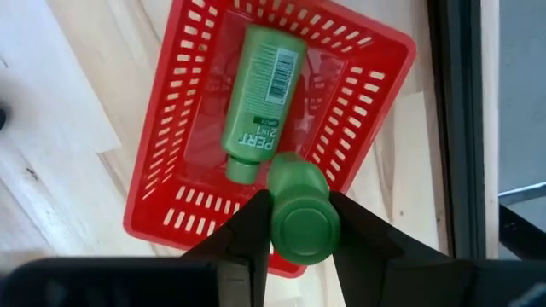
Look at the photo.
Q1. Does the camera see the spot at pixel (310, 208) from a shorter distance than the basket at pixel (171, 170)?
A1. Yes

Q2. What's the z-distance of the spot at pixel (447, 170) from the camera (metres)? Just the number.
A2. 0.216

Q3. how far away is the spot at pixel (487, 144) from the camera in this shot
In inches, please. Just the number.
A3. 7.8

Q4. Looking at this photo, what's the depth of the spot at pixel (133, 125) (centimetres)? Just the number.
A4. 19.5

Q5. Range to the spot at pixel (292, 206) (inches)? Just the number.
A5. 3.3

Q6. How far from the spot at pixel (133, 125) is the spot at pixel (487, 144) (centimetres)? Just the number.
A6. 25.5

